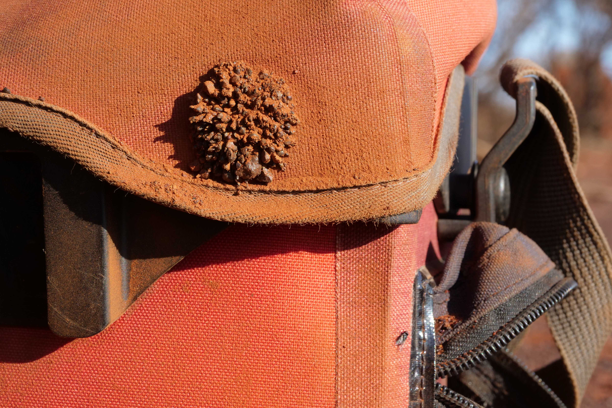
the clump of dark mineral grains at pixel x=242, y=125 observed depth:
19 centimetres
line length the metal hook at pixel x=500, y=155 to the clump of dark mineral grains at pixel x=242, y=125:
11 centimetres
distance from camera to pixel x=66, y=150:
19 centimetres
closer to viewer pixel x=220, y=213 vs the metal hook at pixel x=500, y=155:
Pixel x=220, y=213
